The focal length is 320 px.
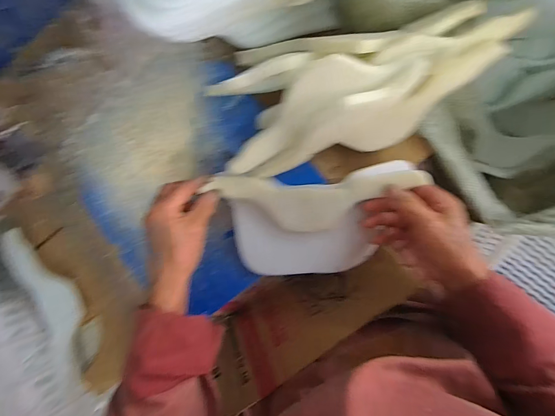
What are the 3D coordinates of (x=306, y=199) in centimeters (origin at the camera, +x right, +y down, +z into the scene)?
(3.6, -1.0, 39.4)

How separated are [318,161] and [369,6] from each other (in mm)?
178

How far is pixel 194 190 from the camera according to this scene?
0.392m

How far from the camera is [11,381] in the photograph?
1.483ft

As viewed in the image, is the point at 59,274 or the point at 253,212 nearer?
the point at 253,212

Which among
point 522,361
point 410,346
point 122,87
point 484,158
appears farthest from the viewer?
point 484,158

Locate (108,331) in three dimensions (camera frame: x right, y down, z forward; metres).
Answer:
(-0.250, 0.183, 0.469)

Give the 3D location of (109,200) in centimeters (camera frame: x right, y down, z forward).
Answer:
(-25.0, -1.1, 47.1)

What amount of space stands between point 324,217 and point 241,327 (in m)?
0.250

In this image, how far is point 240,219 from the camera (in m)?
0.421

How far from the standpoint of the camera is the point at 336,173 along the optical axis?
41.7cm

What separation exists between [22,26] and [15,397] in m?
0.522

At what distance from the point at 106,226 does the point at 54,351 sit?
238mm

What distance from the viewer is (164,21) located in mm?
306

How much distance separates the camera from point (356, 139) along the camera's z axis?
37.3 cm

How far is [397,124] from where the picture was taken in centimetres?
37.5

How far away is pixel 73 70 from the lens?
0.463m

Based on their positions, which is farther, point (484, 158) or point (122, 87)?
point (484, 158)

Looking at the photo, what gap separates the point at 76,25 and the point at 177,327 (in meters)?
0.453

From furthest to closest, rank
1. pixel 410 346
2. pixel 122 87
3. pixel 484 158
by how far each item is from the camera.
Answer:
pixel 484 158 → pixel 122 87 → pixel 410 346

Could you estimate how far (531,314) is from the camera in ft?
1.034

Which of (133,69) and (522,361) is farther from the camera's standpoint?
(133,69)

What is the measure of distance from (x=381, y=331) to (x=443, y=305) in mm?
83
